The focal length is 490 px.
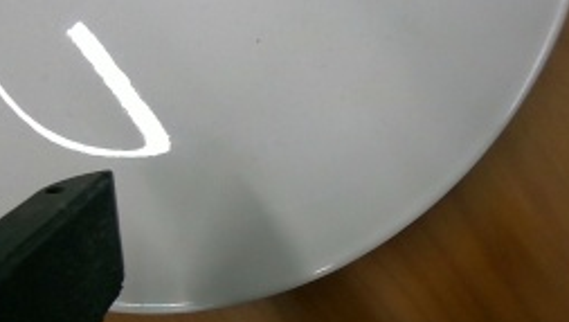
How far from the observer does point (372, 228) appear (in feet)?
0.360

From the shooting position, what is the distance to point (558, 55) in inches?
4.41

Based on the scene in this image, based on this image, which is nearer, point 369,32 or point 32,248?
point 32,248

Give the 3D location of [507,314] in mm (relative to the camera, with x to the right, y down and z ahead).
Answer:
(52, 36, 112)

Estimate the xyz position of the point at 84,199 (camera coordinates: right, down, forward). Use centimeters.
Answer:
(-3.2, 0.6, 8.0)

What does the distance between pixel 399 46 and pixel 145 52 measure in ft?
0.220

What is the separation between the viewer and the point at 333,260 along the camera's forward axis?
0.365ft

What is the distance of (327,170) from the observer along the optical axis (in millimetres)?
117

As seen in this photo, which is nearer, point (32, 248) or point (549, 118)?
point (32, 248)

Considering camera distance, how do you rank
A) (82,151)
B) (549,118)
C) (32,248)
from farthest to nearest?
1. (82,151)
2. (549,118)
3. (32,248)

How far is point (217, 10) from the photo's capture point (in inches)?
5.09

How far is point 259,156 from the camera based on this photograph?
123 millimetres

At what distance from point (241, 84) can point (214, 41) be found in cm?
1.4

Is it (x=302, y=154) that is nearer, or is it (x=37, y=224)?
(x=37, y=224)

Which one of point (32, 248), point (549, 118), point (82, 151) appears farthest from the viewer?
point (82, 151)

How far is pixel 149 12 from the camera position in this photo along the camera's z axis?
0.439 feet

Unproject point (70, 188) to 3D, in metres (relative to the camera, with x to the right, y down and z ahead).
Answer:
(-0.035, 0.004, 0.083)

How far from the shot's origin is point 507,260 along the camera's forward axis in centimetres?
11.3

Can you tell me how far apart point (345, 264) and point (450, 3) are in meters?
0.065

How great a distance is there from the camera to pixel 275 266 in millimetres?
115

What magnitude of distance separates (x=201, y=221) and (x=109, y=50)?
54 mm

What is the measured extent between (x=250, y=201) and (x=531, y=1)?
0.258 ft

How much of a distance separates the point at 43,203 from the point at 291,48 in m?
0.070
